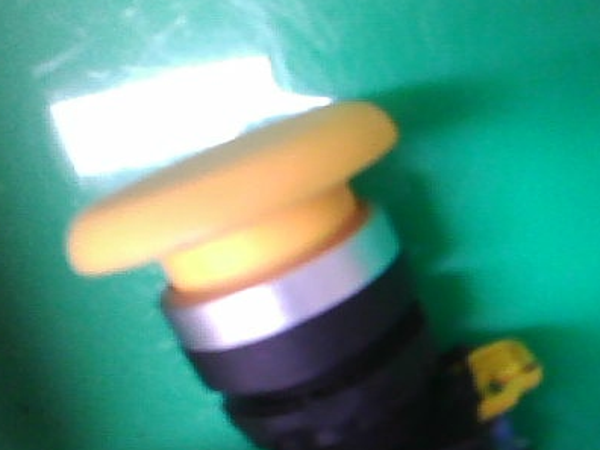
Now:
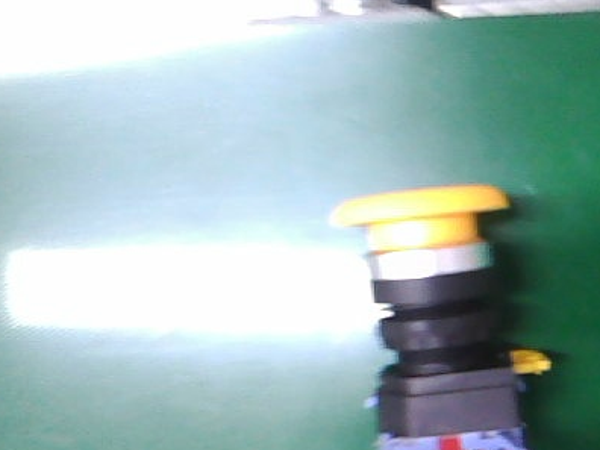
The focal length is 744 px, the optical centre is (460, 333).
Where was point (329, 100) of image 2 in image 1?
out of view
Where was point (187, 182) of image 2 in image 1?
out of view
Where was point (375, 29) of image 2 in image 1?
out of view
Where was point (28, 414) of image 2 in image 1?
out of view
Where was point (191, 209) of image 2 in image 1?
out of view
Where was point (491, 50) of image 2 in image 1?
out of view
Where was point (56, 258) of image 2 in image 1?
out of view
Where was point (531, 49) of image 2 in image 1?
out of view
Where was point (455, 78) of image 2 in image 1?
out of view
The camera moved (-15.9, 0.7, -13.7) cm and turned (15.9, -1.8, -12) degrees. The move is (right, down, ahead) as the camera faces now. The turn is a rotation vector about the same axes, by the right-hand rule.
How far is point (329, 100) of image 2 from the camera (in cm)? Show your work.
In image 1: out of view, so can't triangulate
Depth by eye ≈ 18.0 cm
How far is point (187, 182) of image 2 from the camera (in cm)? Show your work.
In image 1: out of view, so can't triangulate
Depth by eye ≈ 18.3 cm
